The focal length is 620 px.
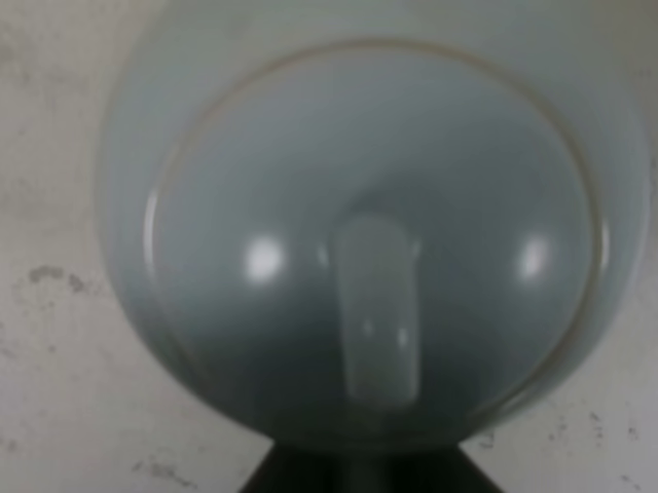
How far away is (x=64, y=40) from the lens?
0.13m

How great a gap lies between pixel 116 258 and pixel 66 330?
0.086 ft

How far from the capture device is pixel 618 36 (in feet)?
0.42

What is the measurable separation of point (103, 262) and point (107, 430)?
0.158ft

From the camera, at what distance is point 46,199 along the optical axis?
5.60 inches

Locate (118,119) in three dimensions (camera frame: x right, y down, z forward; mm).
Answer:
(-45, -28, 135)

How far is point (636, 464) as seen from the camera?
0.16 m

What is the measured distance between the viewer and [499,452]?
16.3 cm

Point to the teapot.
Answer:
(359, 236)

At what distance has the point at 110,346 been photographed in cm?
15.5

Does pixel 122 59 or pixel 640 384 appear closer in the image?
pixel 122 59

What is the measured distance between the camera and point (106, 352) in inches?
6.15

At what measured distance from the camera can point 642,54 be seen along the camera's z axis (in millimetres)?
129

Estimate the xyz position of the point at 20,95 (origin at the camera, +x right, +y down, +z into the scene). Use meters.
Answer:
(-0.066, -0.033, 0.134)

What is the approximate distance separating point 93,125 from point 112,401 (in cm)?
7.1
